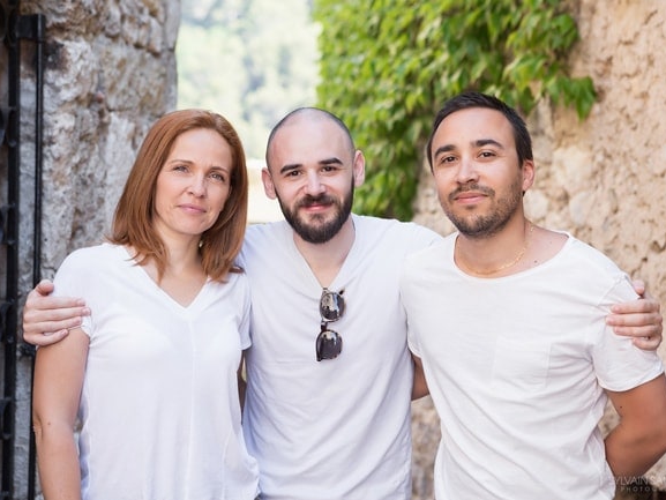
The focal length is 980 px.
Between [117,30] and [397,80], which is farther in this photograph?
[397,80]

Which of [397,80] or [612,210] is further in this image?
[397,80]

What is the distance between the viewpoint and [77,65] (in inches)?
126

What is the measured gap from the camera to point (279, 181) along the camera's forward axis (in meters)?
2.75

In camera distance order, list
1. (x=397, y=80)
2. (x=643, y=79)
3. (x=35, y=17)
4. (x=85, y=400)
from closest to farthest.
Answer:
(x=85, y=400) < (x=35, y=17) < (x=643, y=79) < (x=397, y=80)

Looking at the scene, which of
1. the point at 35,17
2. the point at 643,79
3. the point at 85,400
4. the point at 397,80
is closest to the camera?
the point at 85,400

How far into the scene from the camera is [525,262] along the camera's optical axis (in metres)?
2.38

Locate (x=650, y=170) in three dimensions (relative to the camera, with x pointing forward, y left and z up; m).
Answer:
(3.54, -1.15, 0.29)

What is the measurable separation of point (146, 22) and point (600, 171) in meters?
1.90

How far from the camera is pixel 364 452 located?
8.55 ft

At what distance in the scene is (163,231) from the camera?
8.46ft

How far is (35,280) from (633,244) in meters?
2.15

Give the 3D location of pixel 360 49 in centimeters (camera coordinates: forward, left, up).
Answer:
(605, -17, 124)

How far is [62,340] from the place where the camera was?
231 centimetres

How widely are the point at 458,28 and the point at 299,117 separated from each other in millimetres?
2162

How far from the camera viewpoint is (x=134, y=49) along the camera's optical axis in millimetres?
3688

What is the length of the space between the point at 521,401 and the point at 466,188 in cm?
52

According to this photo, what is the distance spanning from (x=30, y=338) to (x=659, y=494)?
2181 millimetres

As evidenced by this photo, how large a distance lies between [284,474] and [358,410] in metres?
0.26

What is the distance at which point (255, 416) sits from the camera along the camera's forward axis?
271 cm

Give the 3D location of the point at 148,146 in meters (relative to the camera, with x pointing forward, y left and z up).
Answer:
(2.55, 0.48, 0.27)

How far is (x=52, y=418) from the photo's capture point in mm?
2291

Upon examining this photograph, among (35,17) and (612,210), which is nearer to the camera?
(35,17)
